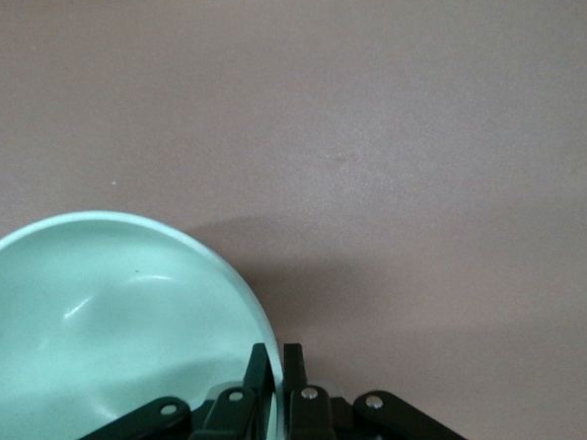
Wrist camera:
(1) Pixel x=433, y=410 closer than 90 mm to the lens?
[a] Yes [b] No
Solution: [b]
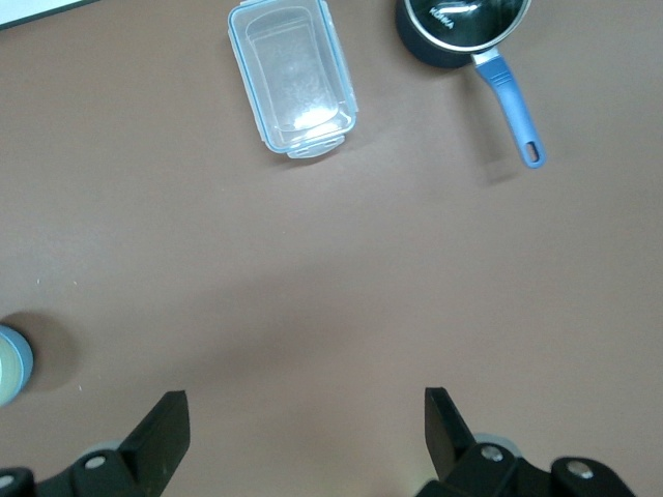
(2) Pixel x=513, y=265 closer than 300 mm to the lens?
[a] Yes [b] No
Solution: [b]
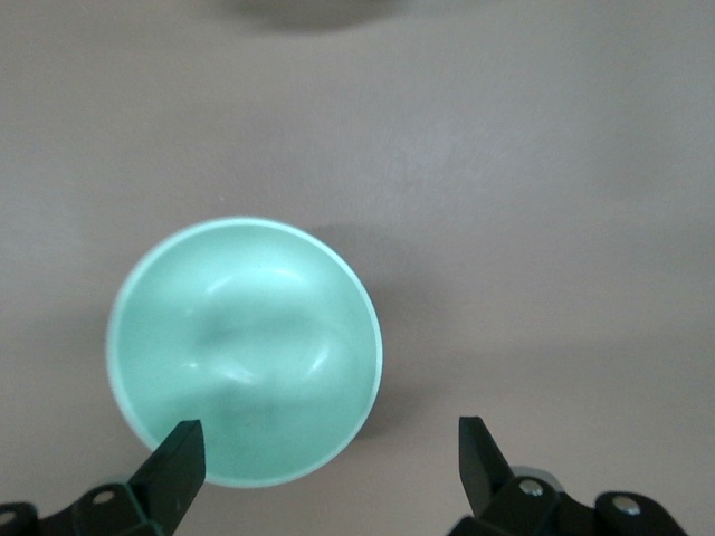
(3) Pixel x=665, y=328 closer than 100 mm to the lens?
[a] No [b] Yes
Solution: [a]
